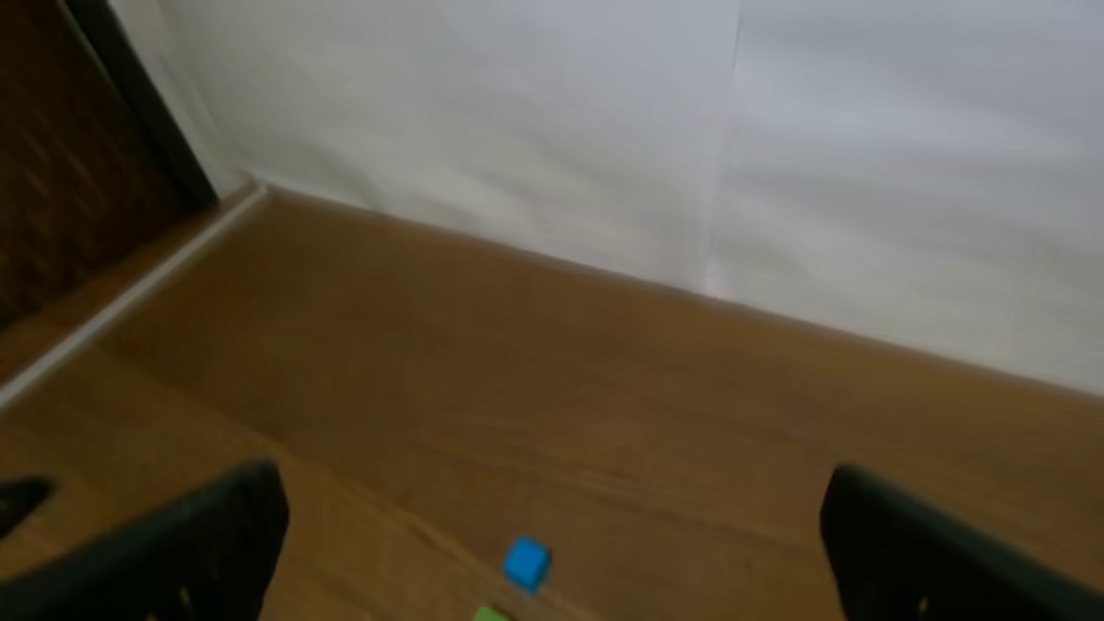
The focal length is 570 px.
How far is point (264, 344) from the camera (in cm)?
67.5
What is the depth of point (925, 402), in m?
0.532
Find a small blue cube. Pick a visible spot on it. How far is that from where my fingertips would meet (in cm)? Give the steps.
Where the fingertips would meet: pixel (550, 490), depth ≈ 9.9 cm
Small blue cube: pixel (526, 558), depth ≈ 43.5 cm
Forward = object depth - fingertip depth = 43.5 - 9.9 = 33.6 cm
Right of the fingertips ≈ -1.7 cm
Down from the fingertips ≈ 15.6 cm
Total distance = √(forward² + right² + down²) = √(33.6² + (-1.7)² + 15.6²) = 37.1 cm
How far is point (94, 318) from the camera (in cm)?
73.9
